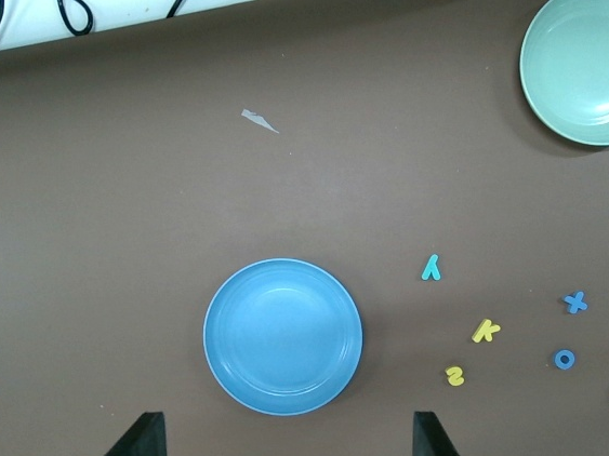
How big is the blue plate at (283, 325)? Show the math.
Real size ~ 19.7 cm
Edges: (203, 337), (361, 337)
Apparent size = 361 - 203 = 158 px
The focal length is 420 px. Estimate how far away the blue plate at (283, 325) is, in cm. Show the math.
Distance from the camera = focal length * real size / apparent size = 420 * 19.7 / 158 = 52.4 cm
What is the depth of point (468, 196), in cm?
53.2
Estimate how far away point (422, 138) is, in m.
0.530
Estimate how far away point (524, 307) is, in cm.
53.5
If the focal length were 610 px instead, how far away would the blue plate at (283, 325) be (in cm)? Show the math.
Distance from the camera = focal length * real size / apparent size = 610 * 19.7 / 158 = 76.1 cm
